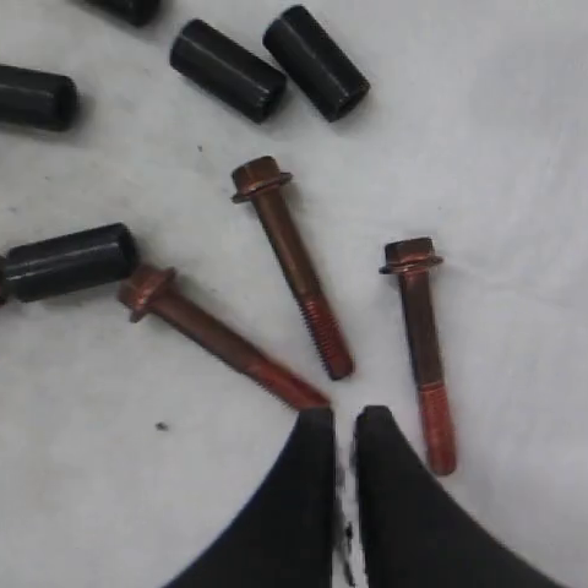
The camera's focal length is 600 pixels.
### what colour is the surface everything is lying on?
white or light grey

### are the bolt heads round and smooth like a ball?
no, they're hex heads with flanges

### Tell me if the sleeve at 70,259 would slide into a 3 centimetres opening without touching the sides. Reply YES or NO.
YES

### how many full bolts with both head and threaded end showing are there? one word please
three

